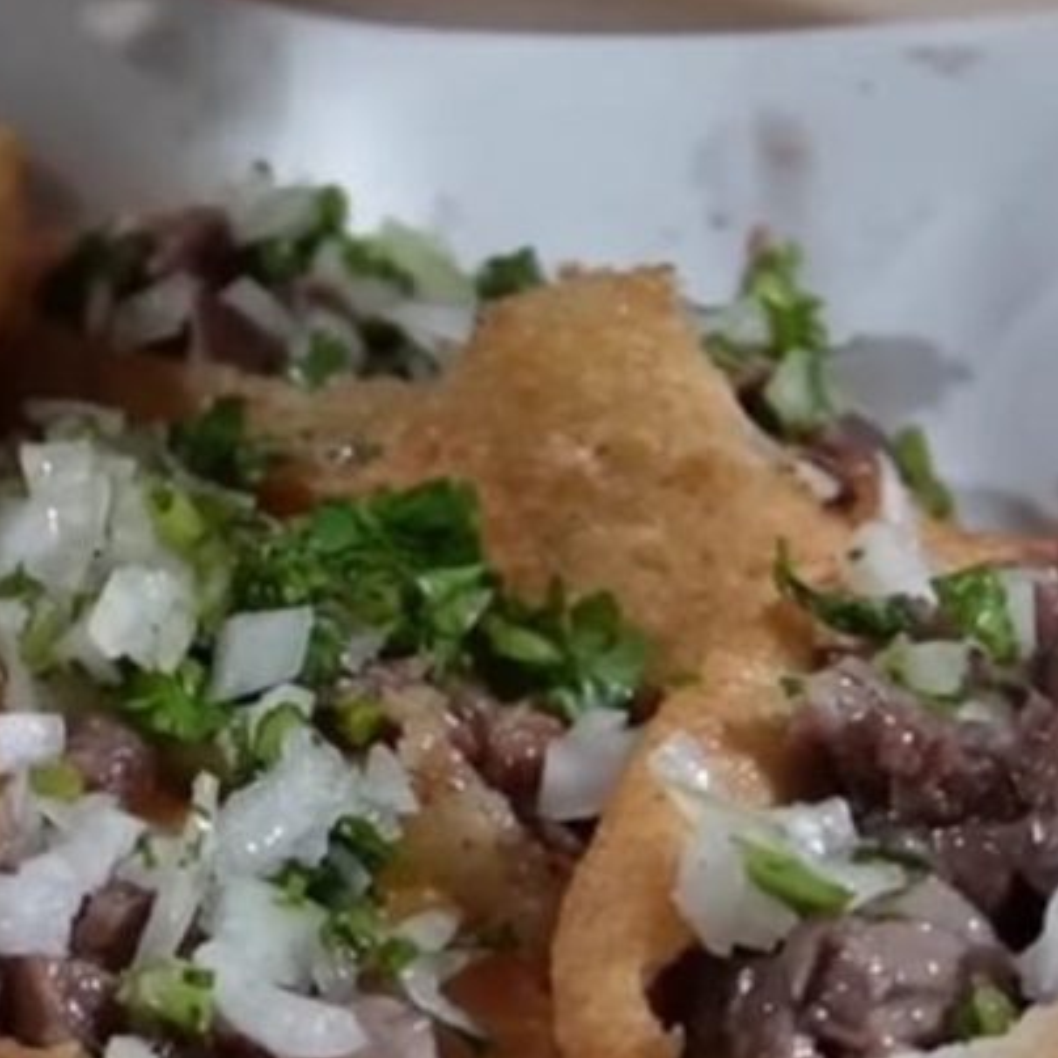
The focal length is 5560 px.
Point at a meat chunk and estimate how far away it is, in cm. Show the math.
Location: (902, 752)
Opposite edges: (802, 700), (1017, 810)
Size in the image = √((1017 - 802)² + (810 - 700)²) = 242 px
Real size ≈ 2.2 cm
Depth = focal length · real size / size in the image = 5560 · 2.2 / 242 = 50.5 cm
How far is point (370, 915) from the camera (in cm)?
50.9
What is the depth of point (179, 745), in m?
0.52
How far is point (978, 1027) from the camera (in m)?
0.48
